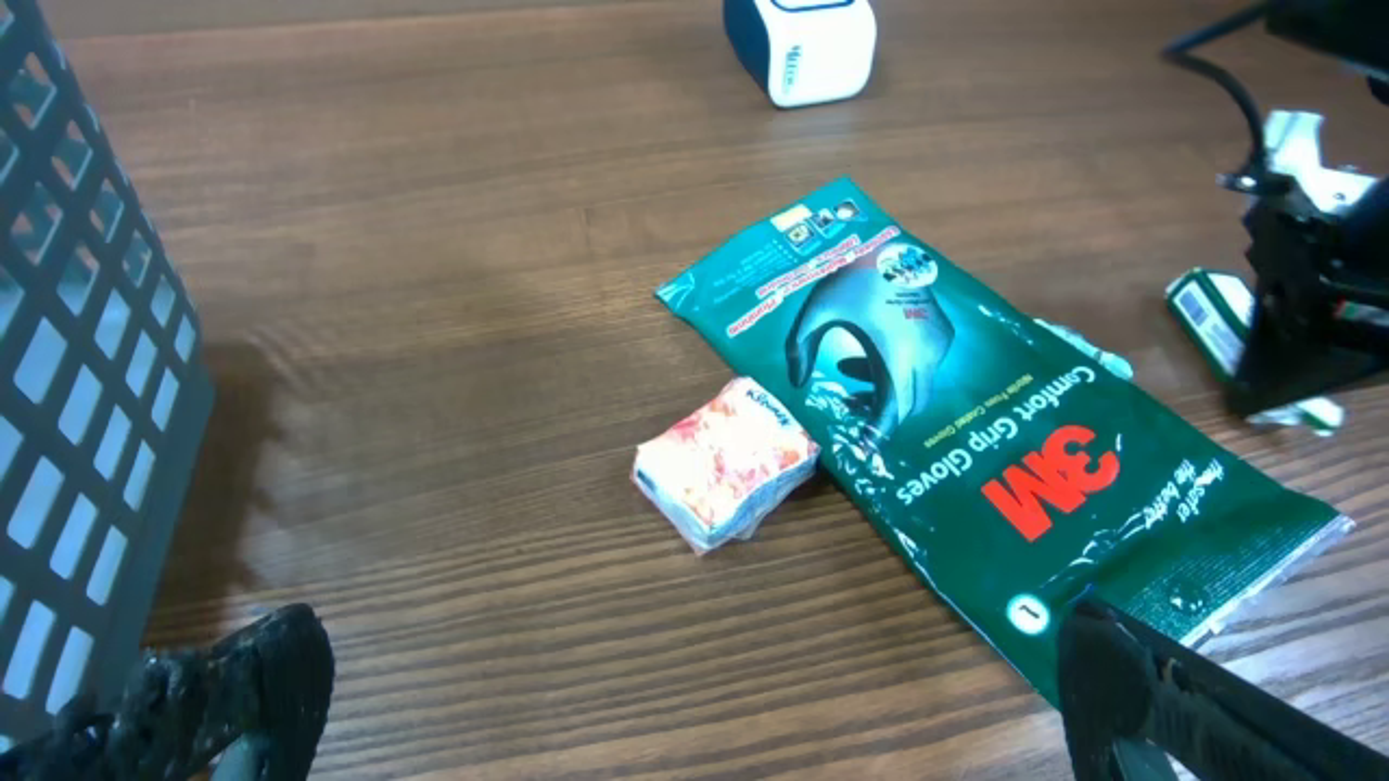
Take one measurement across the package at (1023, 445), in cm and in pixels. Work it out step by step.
Physical size ≈ 30.1 cm
Opposite edges: (778, 212), (1214, 626)
Apparent size = √((1214 − 778)² + (626 − 212)²) = 601 px
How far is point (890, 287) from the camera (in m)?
0.389
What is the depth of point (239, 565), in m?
0.296
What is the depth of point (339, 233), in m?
0.422
